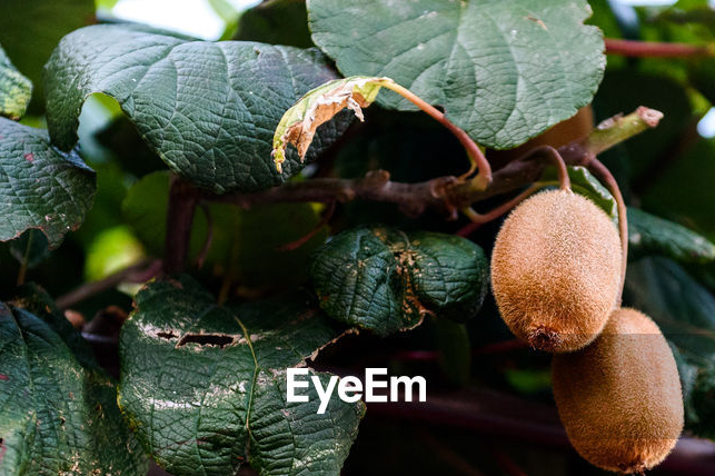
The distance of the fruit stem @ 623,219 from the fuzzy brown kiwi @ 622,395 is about 71 millimeters.
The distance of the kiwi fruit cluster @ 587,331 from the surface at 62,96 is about 191 millimeters.
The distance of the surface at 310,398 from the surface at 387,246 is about 62 millimeters.
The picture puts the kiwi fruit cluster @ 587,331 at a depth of 438 millimeters.
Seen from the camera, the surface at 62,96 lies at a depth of 434 millimeters.
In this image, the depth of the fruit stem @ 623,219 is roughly 478 millimeters.
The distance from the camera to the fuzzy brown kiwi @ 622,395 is 448 millimeters.
